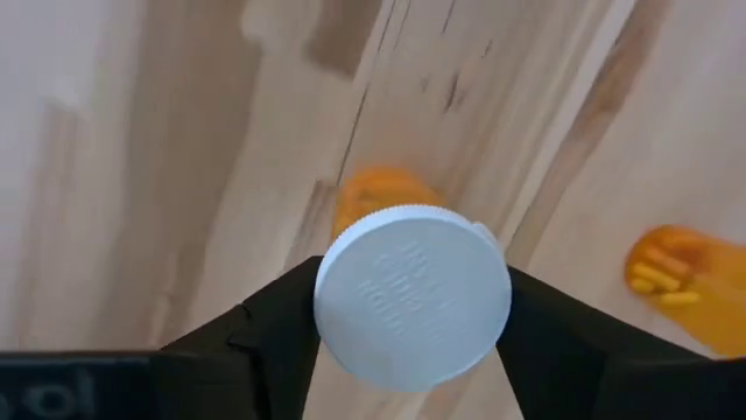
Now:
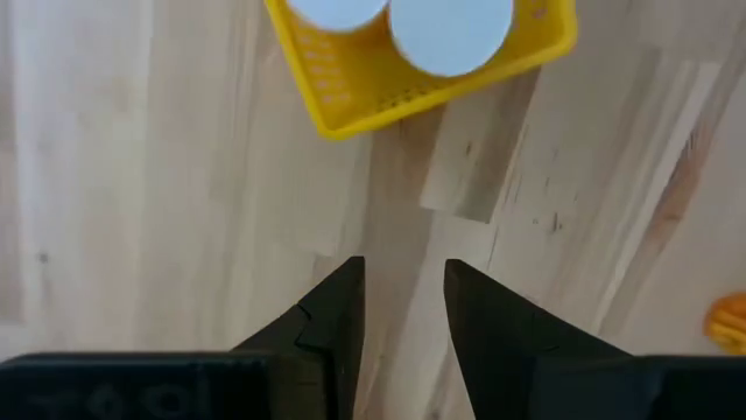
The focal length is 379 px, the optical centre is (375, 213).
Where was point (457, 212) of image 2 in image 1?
[304, 52]
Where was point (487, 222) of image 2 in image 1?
[351, 74]
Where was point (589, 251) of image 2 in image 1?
[497, 143]
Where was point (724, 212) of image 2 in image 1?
[671, 106]
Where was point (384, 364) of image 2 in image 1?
[178, 305]
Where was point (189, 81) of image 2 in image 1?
out of view
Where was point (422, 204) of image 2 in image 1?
[246, 28]
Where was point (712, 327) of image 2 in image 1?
[635, 268]
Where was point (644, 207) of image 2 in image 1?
[576, 82]
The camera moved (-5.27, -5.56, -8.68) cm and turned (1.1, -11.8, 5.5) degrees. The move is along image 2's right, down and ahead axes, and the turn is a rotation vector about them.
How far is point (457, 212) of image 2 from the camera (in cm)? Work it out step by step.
In image 1: (304, 52)
Lens distortion: small
With the camera's turn undone = (304, 52) rotated by (-1.1, 11.8, -5.5) degrees = (369, 67)
Parallax in y = 67 - 212 = -145 px
Pixels from centre = 67 - 213 = -146 px
Depth = (focal length * move down - pixels from centre * move ahead) / parallax = (379 * (-5.56) - (-146) * (-8.68)) / (-145) = (-2107.24 - 1267.28) / (-145) = -3374.52 / (-145) = 23.3 cm
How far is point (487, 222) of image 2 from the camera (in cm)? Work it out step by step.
In image 1: (351, 74)
Lens distortion: small
With the camera's turn undone = (351, 74) rotated by (-1.1, 11.8, -5.5) degrees = (416, 81)
Parallax in y = 81 - 222 = -141 px
Pixels from centre = 81 - 213 = -132 px
Depth = (focal length * move down - pixels from centre * move ahead) / parallax = (379 * (-5.56) - (-132) * (-8.68)) / (-141) = (-2107.24 - 1145.76) / (-141) = -3253 / (-141) = 23.1 cm
